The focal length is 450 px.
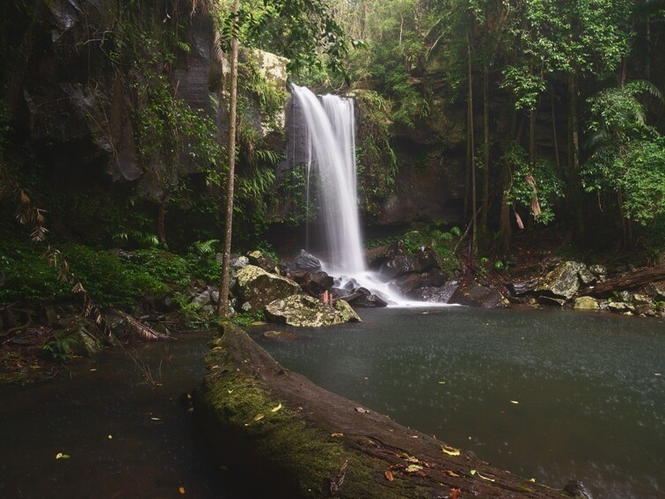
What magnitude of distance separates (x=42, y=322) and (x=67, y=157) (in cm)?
393

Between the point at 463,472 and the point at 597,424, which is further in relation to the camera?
the point at 597,424

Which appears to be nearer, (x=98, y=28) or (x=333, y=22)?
(x=333, y=22)

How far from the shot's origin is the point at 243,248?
583 inches

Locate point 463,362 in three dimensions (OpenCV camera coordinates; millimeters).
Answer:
(1952, 1680, 6624)

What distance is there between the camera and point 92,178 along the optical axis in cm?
983

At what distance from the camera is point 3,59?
304 inches

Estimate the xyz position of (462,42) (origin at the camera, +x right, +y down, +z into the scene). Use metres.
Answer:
(4.86, -7.73, 16.62)

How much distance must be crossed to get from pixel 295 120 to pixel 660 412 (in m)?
13.7

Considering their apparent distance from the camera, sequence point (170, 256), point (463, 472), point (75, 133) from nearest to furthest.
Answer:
point (463, 472), point (75, 133), point (170, 256)

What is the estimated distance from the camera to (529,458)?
343 centimetres

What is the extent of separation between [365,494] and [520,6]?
16.3 m

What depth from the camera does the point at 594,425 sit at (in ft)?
13.6

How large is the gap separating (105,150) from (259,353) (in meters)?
7.09

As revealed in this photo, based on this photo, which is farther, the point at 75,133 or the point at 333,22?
the point at 75,133

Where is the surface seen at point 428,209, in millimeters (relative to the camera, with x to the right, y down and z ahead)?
(3983, -1668, 18366)

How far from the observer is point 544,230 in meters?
16.8

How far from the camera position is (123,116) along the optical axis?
9.97m

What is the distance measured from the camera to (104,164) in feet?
31.8

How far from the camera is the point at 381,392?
516 cm

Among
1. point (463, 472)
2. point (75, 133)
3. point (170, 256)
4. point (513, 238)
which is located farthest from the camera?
point (513, 238)

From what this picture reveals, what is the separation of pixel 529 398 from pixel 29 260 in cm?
770

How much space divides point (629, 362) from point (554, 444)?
3.83m
